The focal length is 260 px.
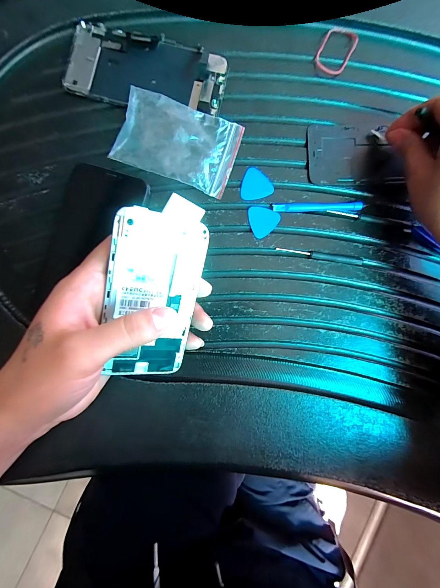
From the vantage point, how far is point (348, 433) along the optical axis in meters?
0.240

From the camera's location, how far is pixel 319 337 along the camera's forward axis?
246mm

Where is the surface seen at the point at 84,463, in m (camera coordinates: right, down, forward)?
(-0.121, 0.151, 0.237)

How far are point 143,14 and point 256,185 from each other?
20.1cm

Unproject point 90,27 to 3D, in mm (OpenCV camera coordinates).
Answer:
(-124, -254, 253)

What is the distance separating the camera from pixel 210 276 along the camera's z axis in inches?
9.74

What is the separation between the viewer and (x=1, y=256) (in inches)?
9.59

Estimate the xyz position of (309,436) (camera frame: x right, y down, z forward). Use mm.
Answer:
(80, 128, 238)

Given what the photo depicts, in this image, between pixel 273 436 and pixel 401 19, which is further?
pixel 401 19

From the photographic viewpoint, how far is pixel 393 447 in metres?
0.239

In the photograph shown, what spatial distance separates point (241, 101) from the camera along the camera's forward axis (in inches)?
10.08

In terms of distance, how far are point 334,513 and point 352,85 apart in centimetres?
63.1

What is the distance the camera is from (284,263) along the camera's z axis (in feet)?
0.820

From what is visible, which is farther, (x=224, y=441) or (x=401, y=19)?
(x=401, y=19)

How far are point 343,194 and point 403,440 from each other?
0.766 ft

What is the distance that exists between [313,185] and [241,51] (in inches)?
5.92

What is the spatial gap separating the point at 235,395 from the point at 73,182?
0.244 meters

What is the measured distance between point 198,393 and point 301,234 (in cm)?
17.5

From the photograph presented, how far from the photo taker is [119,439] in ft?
0.768

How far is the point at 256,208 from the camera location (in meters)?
0.249
